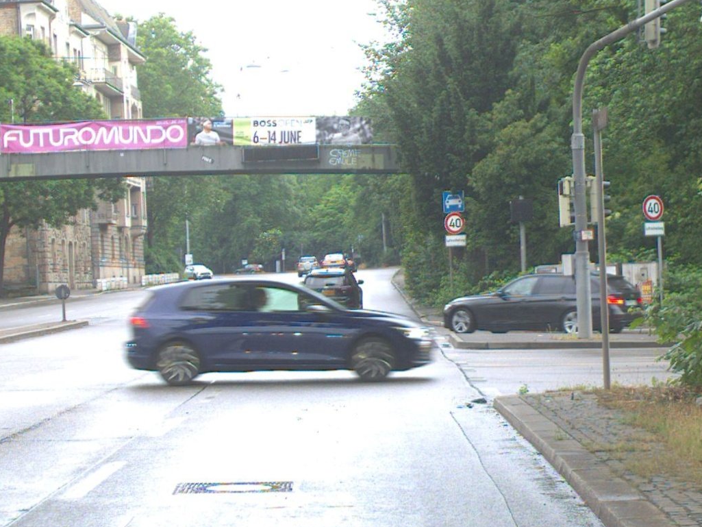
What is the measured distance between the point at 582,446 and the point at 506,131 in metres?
46.0

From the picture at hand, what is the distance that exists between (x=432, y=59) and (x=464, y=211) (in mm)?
4527

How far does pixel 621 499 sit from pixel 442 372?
65.1ft

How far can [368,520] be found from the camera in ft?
46.6

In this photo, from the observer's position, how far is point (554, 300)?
51.1 metres

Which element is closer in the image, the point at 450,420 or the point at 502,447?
the point at 502,447

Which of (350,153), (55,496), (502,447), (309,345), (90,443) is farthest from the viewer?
(350,153)

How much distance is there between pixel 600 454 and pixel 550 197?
4450 centimetres

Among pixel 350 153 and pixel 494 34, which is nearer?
pixel 494 34

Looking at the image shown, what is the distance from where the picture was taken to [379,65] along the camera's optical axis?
2880 inches

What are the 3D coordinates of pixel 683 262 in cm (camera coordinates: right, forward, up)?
(789, 5567, 1)

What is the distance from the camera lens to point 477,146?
212ft

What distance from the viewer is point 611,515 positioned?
46.5ft

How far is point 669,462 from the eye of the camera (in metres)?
15.7

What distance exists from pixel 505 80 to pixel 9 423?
140 ft

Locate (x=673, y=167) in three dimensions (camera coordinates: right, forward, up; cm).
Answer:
(865, 6309, 255)

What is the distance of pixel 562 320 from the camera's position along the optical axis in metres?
51.0

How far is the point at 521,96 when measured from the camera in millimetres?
66054

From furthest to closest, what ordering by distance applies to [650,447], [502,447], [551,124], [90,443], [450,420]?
[551,124] → [450,420] → [90,443] → [502,447] → [650,447]

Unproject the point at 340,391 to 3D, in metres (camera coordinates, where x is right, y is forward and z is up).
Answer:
(-0.13, 29.08, -1.58)

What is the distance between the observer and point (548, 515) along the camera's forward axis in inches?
562

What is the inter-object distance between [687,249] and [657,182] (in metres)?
3.51
